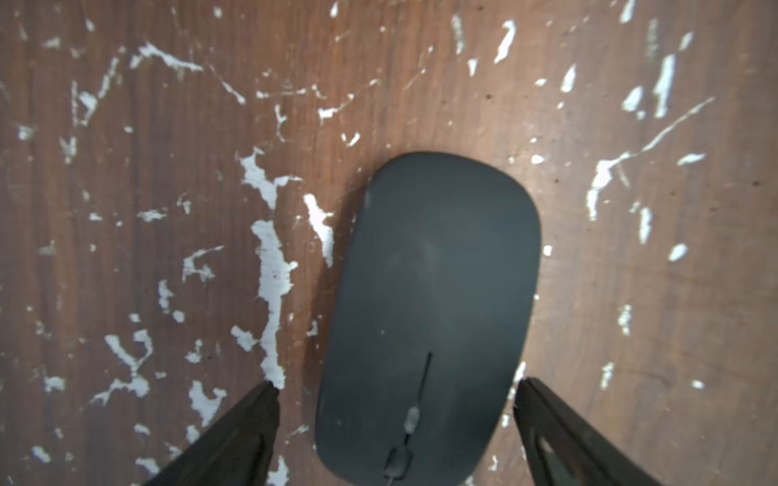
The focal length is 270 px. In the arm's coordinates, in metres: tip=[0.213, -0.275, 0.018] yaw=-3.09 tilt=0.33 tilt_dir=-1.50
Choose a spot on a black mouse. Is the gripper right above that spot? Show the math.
Black mouse: at (387, 427)
Spot straight below the gripper: (391, 393)
Error right in the image ≈ -0.001 m
Error up in the image ≈ 0.001 m
Image right, in the arm's axes = (cos(yaw), sin(yaw)) = (cos(-3.09), sin(-3.09)) = (-0.999, -0.052)
Image up, in the arm's axes = (-sin(yaw), cos(yaw)) = (0.052, -0.999)
Move = error right × image right + error up × image up = -0.001 × (-0.999, -0.052) + 0.001 × (0.052, -0.999) = (0.001, -0.001) m
Goal = tip + move = (0.213, -0.275) + (0.001, -0.001) = (0.214, -0.276) m
Length of the move = √(0.001² + (-0.001)²) = 0.001 m
Lined up (within 0.02 m)? 0.001 < 0.02, so yes
